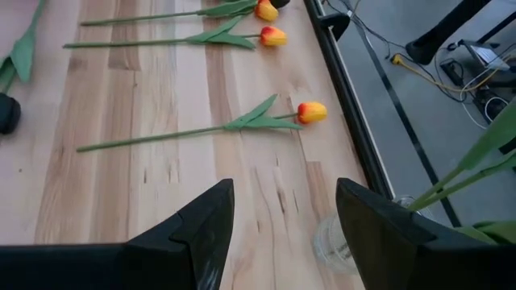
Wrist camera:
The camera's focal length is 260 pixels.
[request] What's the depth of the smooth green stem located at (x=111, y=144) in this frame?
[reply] Approximately 11.8 inches.
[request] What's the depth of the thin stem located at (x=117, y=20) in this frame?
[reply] Approximately 15.1 inches.
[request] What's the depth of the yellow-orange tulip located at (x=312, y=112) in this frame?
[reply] Approximately 15.2 inches.
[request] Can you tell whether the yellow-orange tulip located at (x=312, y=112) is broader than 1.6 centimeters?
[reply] Yes.
